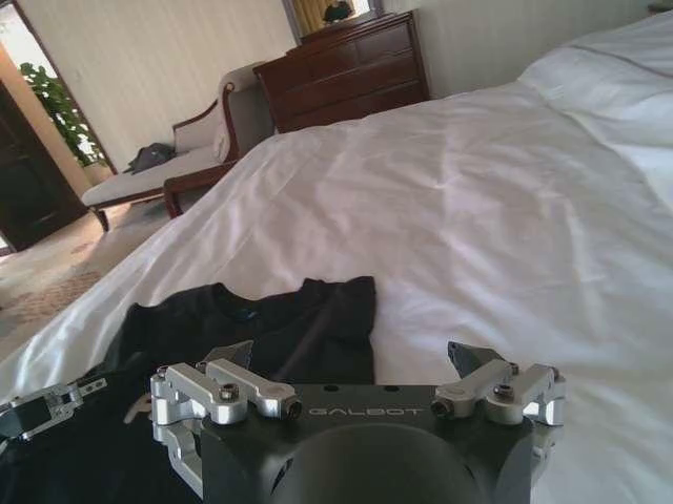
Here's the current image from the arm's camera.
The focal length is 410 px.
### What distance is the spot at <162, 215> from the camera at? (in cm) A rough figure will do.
about 358 centimeters

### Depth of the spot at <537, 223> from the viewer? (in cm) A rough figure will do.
about 55 centimeters

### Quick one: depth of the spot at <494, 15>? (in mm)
about 2831 millimeters

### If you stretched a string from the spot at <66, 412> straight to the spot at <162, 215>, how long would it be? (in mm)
about 3449 millimeters

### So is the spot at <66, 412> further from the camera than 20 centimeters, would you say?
yes

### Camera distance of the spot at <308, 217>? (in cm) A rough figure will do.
about 81 centimeters

